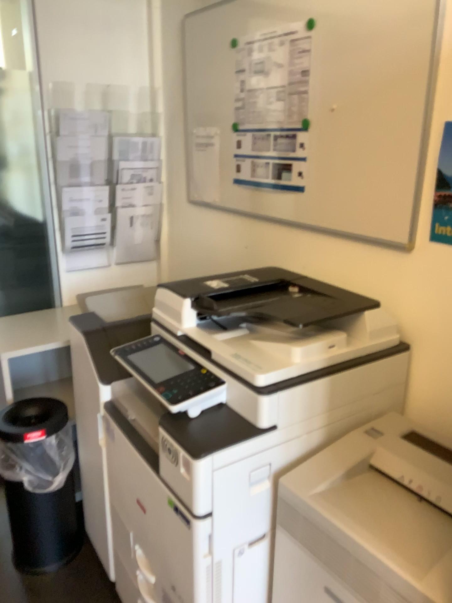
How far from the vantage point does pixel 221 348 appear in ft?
4.15

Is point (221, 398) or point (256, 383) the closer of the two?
point (256, 383)

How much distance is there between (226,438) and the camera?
1084 mm

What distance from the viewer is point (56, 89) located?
2.13 m

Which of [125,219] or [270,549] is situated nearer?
[270,549]

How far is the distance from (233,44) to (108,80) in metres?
0.67

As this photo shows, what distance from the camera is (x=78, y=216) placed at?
224cm

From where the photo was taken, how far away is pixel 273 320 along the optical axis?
4.29ft

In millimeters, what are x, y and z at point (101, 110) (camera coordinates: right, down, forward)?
(-551, -819, 2213)

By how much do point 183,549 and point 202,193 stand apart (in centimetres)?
147

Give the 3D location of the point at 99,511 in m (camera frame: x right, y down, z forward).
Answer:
(-0.47, 0.81, 1.86)

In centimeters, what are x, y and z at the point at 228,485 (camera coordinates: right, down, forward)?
(1, 42, 110)

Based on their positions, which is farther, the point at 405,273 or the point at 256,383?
the point at 405,273

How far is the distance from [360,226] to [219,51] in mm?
963

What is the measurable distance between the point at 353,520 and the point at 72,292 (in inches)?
68.0

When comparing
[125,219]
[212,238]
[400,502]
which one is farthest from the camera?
[125,219]

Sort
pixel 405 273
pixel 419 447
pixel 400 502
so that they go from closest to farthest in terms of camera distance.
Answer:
pixel 400 502, pixel 419 447, pixel 405 273

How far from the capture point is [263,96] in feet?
5.64

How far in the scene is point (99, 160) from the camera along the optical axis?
2207 mm

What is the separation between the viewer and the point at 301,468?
1.14 m

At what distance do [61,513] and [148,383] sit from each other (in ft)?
2.51

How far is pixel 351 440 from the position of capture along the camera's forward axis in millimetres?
1213

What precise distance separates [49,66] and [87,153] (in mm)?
382
